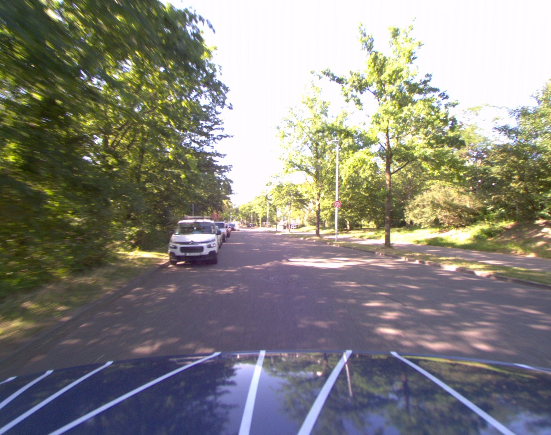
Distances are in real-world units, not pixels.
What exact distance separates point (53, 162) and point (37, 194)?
1.10 metres

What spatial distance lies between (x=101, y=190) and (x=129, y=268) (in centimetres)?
345

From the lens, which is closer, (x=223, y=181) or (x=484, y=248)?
(x=484, y=248)

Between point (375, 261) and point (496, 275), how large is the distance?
4.70 meters

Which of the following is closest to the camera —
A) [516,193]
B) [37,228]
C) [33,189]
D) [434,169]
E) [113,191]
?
[37,228]

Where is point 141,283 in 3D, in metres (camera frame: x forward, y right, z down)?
(6.93, -3.79, 1.87)

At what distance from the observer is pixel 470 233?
61.1 ft

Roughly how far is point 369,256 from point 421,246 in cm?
663

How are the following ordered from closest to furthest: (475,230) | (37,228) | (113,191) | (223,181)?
(37,228) → (113,191) → (475,230) → (223,181)

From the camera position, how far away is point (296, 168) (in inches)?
984

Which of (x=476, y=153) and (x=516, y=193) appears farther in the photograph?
(x=476, y=153)

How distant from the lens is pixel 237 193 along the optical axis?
4479 cm

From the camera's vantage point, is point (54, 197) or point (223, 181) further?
point (223, 181)

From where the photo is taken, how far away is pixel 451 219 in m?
21.3

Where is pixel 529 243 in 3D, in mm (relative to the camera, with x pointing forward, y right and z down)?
(14190, 13388, 1425)

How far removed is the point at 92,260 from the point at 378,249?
16057 mm

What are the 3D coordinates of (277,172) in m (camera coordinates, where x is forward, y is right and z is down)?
(30.38, 0.03, -5.33)

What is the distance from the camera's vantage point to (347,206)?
114 feet

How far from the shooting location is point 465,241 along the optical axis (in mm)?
18154

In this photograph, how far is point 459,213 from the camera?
20.3 meters

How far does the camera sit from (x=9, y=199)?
14.6 feet

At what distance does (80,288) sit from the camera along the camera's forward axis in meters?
5.73

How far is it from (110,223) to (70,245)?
4.30 feet
